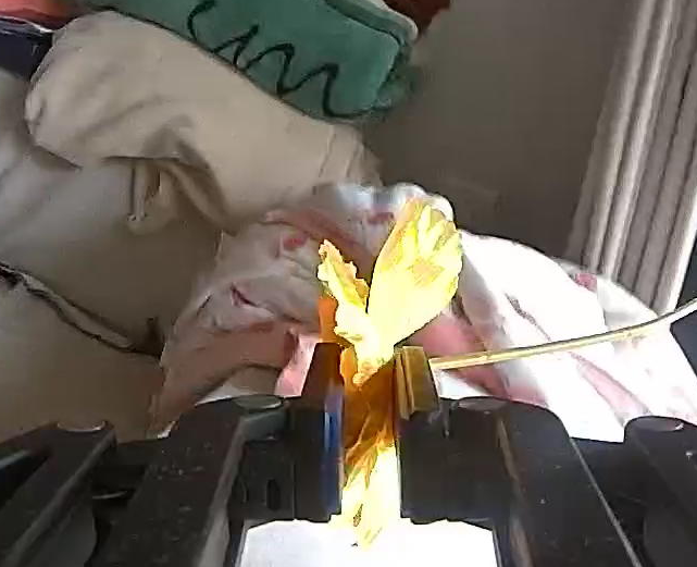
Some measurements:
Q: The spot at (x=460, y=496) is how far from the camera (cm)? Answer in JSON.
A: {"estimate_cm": 10.1}
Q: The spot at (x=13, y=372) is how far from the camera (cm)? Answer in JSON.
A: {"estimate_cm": 82.6}
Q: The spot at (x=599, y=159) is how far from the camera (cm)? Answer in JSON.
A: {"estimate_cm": 78.8}
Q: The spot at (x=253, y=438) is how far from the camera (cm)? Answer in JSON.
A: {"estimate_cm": 9.7}
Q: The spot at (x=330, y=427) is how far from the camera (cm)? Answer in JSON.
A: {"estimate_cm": 10.2}
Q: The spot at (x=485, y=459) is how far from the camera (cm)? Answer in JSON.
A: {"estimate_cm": 9.9}
